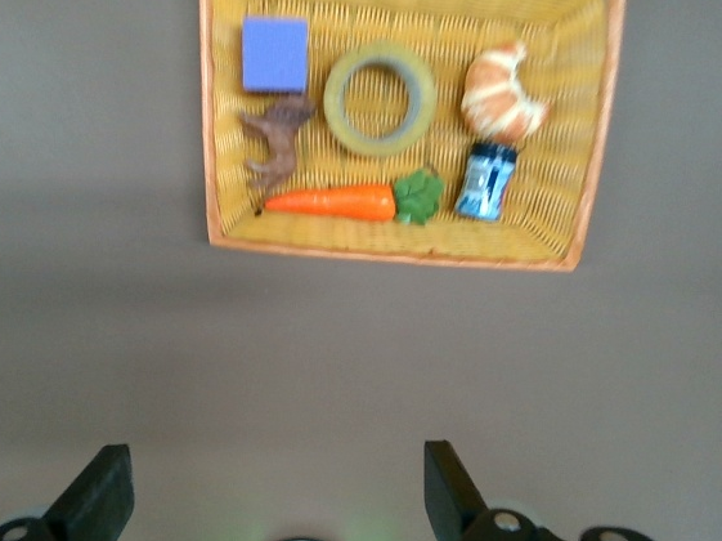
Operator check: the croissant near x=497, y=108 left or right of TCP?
Right.
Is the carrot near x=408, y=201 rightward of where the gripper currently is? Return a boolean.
True
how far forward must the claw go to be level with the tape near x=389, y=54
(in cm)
35 cm.
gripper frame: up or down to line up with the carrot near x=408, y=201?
Up.
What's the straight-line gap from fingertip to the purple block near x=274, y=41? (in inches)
16 in.
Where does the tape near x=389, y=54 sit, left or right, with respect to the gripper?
Right.
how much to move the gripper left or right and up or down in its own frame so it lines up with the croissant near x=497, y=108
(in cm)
Right by 20 cm; up by 18 cm.
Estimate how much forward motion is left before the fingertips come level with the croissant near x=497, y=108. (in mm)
355 mm.
